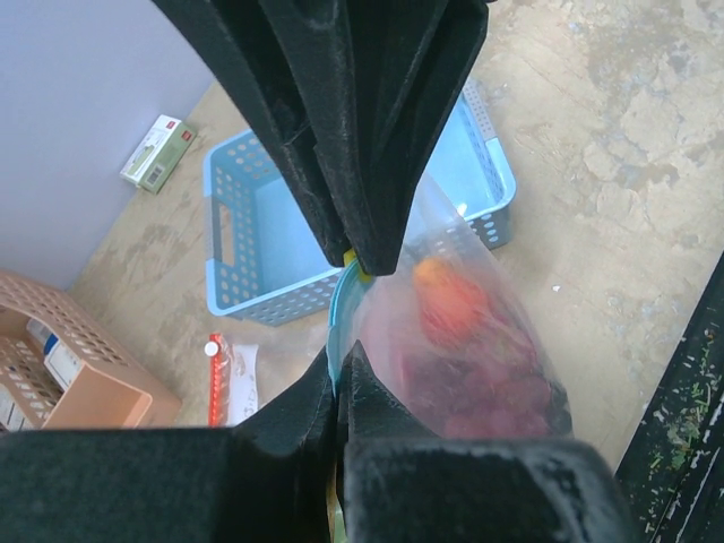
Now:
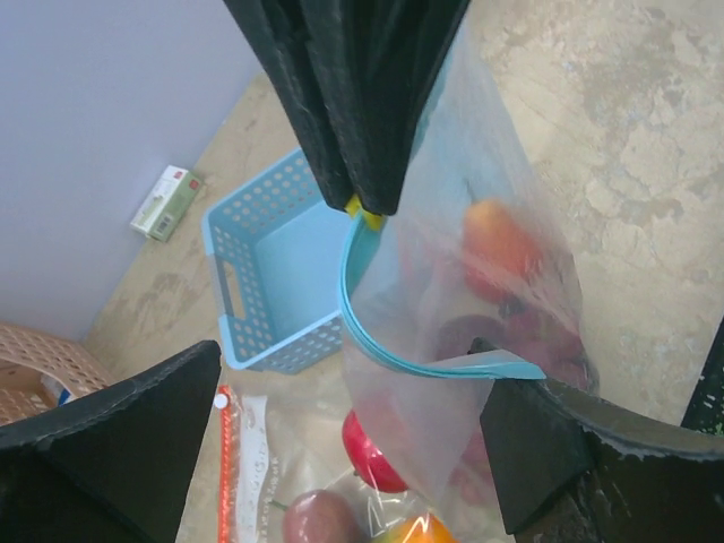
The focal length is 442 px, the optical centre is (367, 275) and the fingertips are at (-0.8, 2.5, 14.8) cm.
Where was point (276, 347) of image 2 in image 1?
[261, 298]
